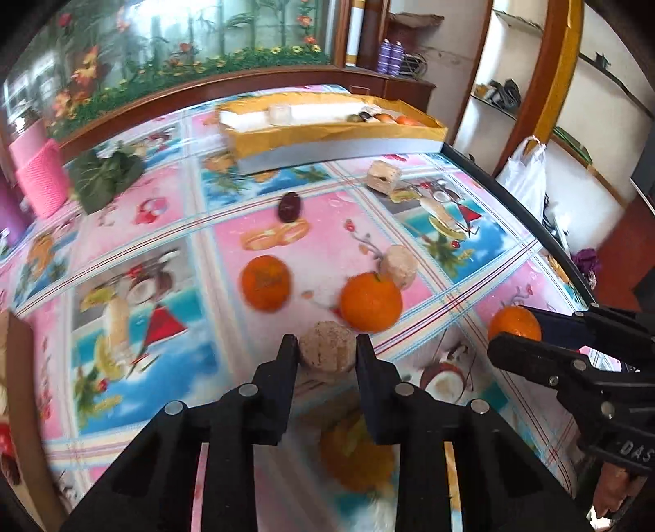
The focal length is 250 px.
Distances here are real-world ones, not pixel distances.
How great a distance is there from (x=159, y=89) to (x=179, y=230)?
1.137 metres

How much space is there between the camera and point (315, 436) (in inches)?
4.27

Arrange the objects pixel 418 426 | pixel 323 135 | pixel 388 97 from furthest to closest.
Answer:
pixel 388 97, pixel 323 135, pixel 418 426

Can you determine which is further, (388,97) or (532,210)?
(388,97)

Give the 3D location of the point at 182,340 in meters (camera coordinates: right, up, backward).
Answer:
(-0.087, -0.039, -0.130)

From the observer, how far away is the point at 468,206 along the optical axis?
0.789ft

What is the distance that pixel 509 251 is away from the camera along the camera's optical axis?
20.6 centimetres

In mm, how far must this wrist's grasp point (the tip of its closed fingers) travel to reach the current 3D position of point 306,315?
25

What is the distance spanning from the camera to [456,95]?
1.032 meters

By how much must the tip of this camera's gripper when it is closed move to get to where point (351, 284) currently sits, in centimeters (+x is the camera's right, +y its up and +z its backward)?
(1.4, 3.0, -0.7)

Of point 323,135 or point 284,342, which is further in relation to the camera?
point 323,135

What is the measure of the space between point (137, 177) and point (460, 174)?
42.2 cm

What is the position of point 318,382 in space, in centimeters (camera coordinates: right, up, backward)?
(-0.4, -5.7, -12.6)

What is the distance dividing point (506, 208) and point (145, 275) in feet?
1.288

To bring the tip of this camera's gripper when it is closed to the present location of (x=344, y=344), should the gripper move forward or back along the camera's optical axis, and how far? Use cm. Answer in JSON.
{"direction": "back", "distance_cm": 1.9}

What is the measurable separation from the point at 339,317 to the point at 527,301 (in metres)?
0.171

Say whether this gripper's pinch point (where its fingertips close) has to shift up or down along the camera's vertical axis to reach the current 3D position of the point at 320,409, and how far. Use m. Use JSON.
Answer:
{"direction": "down", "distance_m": 0.035}

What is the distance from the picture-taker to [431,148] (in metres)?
0.305

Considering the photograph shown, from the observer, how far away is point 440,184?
26.0cm

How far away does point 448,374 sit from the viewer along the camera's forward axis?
13.2cm

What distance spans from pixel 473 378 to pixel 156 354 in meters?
0.197

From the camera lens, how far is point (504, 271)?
0.188 metres

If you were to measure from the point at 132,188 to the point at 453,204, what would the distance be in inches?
14.54

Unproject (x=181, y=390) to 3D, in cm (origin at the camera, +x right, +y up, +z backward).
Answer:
(-8.0, -6.4, -11.3)

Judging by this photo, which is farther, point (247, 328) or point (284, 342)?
point (247, 328)

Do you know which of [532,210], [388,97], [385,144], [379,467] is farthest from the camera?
[388,97]

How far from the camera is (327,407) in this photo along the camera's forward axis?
118 mm
